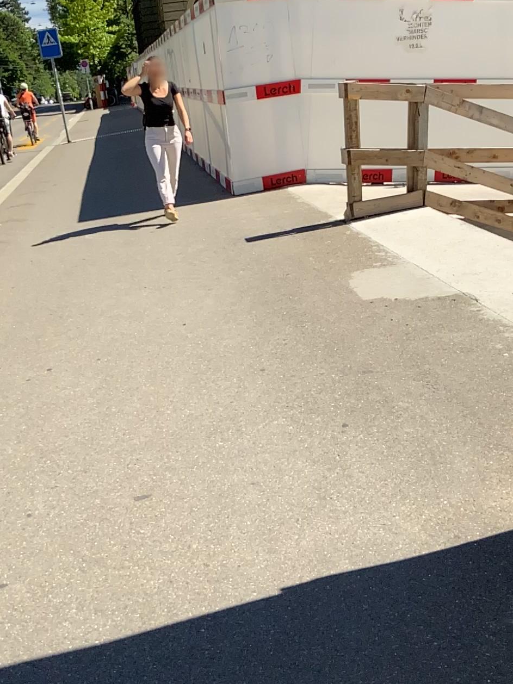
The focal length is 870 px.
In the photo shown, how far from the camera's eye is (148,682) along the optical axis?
2068 mm

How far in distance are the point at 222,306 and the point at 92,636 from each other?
285 cm

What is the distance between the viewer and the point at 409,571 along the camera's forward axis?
7.75 ft

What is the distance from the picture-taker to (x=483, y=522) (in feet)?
8.39

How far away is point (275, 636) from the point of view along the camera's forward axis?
2.17 m

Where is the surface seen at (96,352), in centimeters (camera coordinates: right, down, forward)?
(-82, 5, 444)

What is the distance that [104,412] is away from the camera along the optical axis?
12.1ft

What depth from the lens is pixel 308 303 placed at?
4815 millimetres

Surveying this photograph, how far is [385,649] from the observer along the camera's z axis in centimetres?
208

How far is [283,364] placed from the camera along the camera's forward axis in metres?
3.98

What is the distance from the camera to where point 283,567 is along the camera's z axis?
2456 mm

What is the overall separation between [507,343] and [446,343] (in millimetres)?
265

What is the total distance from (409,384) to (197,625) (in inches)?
64.2

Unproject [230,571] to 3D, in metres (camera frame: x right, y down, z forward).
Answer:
(-0.07, 0.65, 2.47)

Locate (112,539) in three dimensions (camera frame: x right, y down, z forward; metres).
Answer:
(-0.45, 0.61, 2.71)
